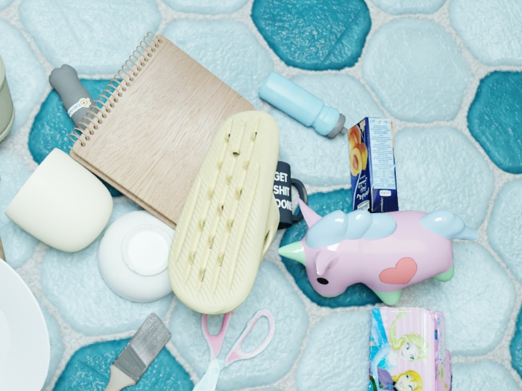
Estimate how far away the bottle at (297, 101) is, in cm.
90.0
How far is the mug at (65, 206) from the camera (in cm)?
78.7
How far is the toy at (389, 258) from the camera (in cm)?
81.8
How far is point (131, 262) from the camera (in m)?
0.774
